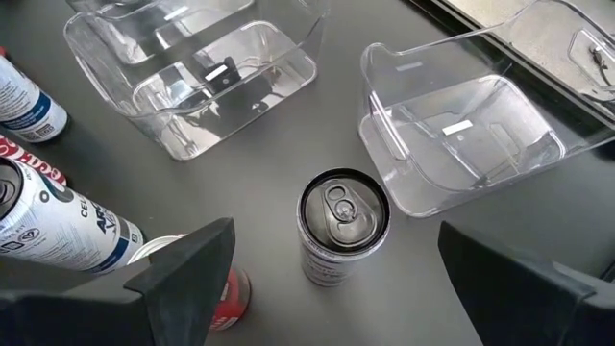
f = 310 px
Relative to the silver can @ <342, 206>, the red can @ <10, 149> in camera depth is farther.
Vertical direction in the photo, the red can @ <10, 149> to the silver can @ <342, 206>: down.
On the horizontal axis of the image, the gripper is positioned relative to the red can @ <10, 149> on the right.
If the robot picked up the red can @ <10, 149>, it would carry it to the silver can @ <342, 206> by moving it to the right in the frame.
